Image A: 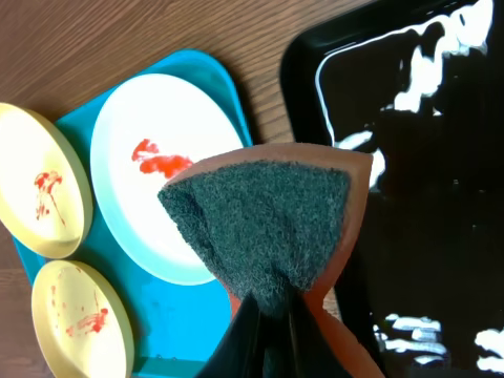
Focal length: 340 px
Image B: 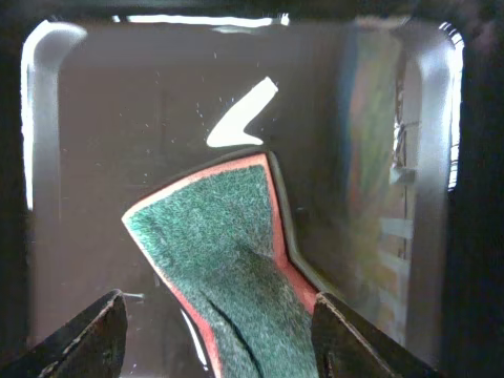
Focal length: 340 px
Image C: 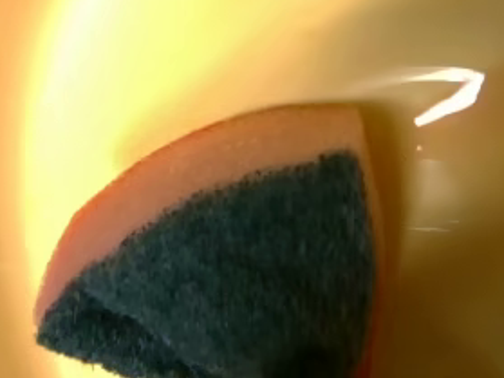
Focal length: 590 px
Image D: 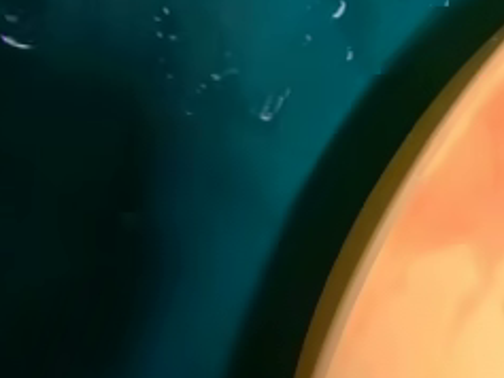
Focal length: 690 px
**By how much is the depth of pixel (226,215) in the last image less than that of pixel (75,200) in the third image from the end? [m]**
0.044 m

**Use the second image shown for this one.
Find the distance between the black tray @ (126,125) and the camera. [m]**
about 0.133 m

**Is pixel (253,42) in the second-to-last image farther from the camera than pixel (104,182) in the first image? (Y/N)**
N

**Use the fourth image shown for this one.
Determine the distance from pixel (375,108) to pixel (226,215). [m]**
about 0.024 m

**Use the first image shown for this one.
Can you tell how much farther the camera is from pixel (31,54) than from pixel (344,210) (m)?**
about 0.313 m

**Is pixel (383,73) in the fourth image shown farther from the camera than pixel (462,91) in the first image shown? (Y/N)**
N

